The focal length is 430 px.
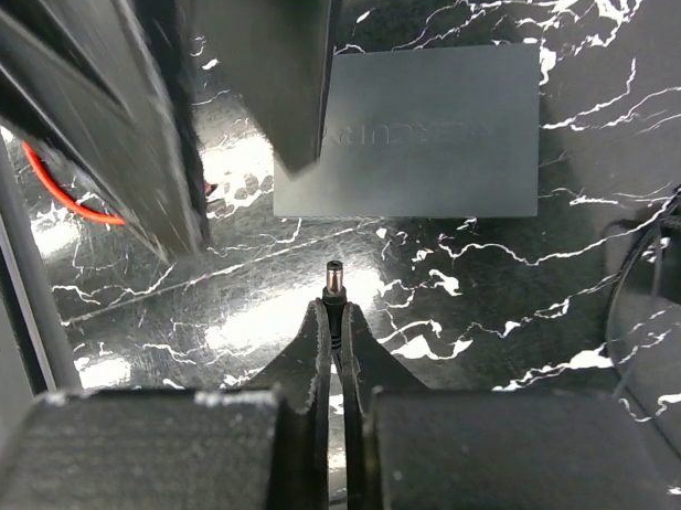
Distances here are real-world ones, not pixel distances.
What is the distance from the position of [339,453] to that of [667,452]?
0.271 m

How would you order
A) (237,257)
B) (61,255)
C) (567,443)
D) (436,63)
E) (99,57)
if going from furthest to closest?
(61,255) > (237,257) > (436,63) > (99,57) > (567,443)

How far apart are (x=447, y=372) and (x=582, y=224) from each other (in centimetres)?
12.6

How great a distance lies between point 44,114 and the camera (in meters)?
0.088

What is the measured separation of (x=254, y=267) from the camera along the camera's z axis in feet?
0.998

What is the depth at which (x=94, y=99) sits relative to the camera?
0.081 meters

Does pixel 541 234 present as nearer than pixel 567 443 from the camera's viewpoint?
No

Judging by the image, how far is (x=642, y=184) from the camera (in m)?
0.260

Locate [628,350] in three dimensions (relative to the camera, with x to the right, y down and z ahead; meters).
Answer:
(0.179, 0.059, 0.265)

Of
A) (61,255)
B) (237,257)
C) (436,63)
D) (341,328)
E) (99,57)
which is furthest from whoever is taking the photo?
(61,255)

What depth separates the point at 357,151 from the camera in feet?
0.865

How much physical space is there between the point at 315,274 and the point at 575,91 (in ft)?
0.661

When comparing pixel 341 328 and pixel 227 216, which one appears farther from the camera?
pixel 227 216

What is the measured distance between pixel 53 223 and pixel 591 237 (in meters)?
0.383

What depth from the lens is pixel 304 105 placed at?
0.135 m

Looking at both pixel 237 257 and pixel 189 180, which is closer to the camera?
pixel 189 180

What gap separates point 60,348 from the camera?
0.335m

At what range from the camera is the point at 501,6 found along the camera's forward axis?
270 mm

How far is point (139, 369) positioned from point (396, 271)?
206 mm

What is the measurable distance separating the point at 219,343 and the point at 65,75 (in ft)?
0.830

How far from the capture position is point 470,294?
0.280 metres

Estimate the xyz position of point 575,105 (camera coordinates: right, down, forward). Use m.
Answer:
(0.145, -0.092, 0.265)

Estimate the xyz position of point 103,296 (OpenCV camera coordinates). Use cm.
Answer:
(-18.0, 3.1, 32.6)
